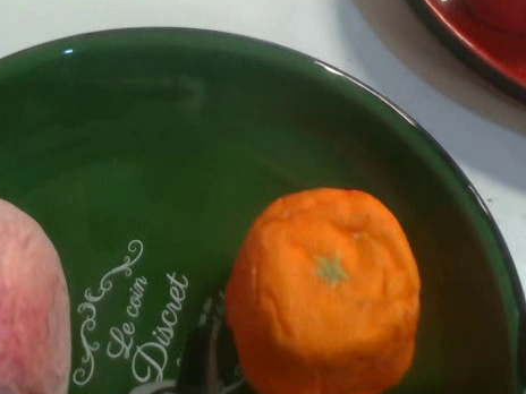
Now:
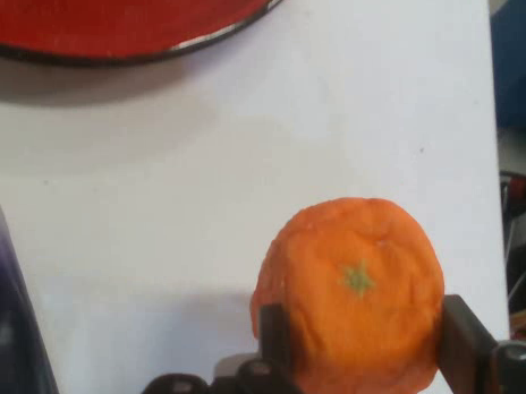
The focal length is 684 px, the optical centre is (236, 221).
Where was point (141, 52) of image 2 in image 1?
out of view
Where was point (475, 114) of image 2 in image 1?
out of view
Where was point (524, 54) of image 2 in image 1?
out of view
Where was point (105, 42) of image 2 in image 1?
out of view
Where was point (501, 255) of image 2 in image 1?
out of view
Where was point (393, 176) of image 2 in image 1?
out of view
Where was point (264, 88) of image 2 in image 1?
out of view
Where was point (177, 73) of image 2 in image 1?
out of view
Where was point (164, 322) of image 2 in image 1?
out of view
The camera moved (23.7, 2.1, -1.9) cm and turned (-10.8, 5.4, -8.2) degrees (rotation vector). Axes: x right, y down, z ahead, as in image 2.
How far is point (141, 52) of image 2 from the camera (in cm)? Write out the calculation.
Same point in image 1: out of view, so can't triangulate
Depth by eye ≈ 27.5 cm
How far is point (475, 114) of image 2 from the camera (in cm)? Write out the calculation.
Same point in image 1: out of view, so can't triangulate
Depth by eye ≈ 34.4 cm
